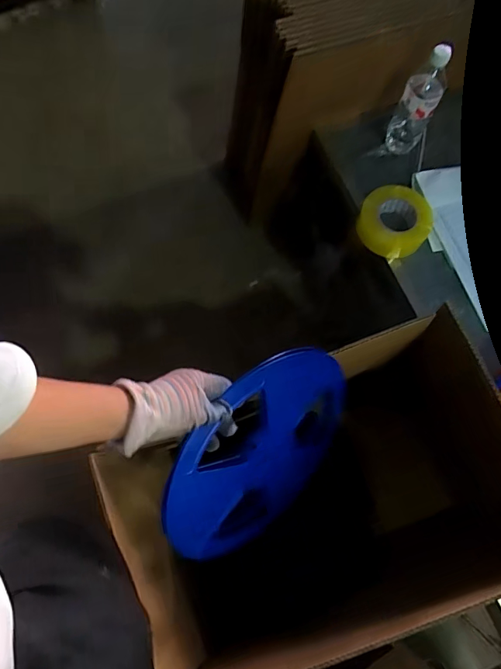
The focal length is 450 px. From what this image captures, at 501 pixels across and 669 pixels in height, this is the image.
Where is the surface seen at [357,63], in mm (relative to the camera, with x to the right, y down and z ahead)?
(197, -500, 835)

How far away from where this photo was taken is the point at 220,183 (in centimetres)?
143.2

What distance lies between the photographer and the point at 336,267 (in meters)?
1.210

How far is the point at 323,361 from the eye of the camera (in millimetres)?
593

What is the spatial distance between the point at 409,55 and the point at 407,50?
24 mm

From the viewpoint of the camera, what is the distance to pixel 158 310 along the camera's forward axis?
132.9 cm

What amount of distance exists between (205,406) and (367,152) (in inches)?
30.58

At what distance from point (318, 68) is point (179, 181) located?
2.299ft

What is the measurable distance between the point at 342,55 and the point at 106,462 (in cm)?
80.5

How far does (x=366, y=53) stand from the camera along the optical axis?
81.6cm

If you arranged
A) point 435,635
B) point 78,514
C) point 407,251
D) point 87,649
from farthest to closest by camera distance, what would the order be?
point 435,635 → point 407,251 → point 78,514 → point 87,649

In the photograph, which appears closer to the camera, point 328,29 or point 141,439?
point 141,439

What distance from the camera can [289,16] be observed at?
0.763 m

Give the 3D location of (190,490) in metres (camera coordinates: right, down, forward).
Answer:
(-0.071, 0.184, 0.533)

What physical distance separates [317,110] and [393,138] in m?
0.175

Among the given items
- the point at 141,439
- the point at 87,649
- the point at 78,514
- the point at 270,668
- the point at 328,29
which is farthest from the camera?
the point at 328,29

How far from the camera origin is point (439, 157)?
0.959 meters

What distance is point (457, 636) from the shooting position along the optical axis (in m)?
1.109

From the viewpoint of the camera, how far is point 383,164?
3.302 feet

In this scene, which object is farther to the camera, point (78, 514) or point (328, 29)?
point (328, 29)

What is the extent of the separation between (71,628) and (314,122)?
3.340 feet

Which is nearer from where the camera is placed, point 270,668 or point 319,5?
point 270,668

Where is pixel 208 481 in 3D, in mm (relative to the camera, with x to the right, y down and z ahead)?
(-51, 178, 549)
